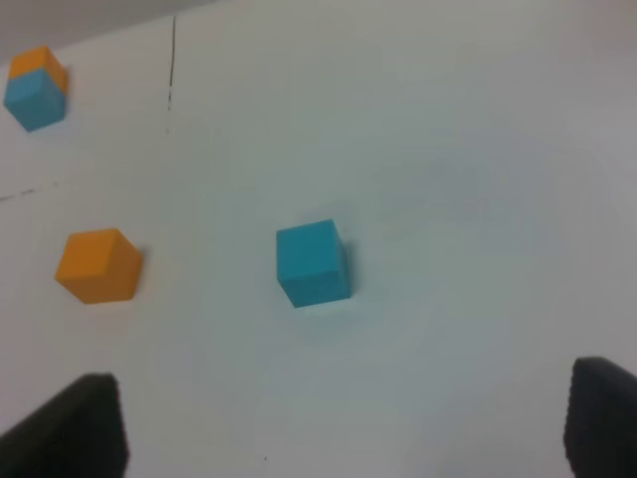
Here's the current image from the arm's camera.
> How far from the tips of my gripper is the cyan-blue block seen at [313, 274]? In centimetres, please.
24.3
> Measure the gap from the fingertips to the orange block seen at [101, 264]. In centimetres, please.
33.4
